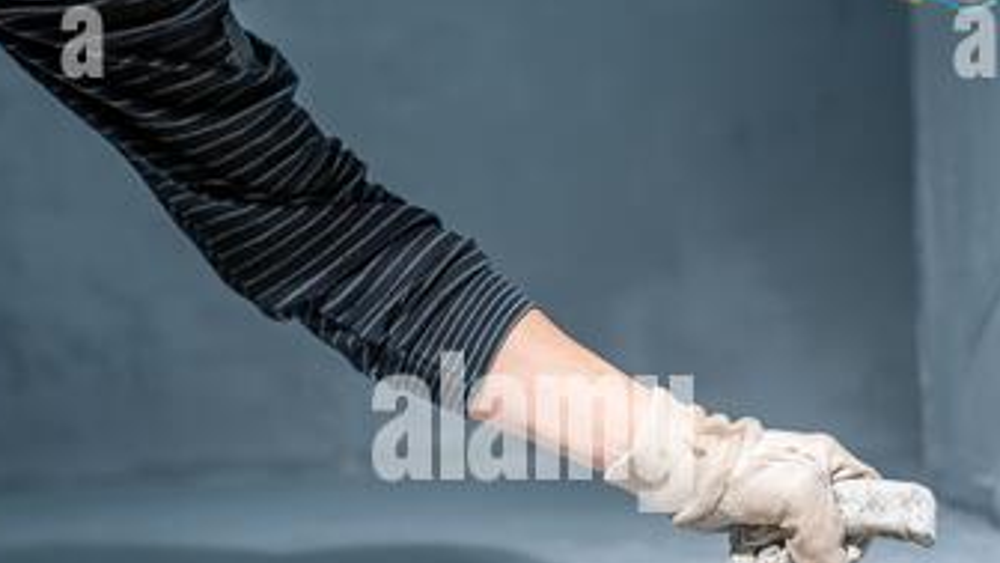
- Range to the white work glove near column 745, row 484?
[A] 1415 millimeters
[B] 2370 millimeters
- [A] 1415 millimeters
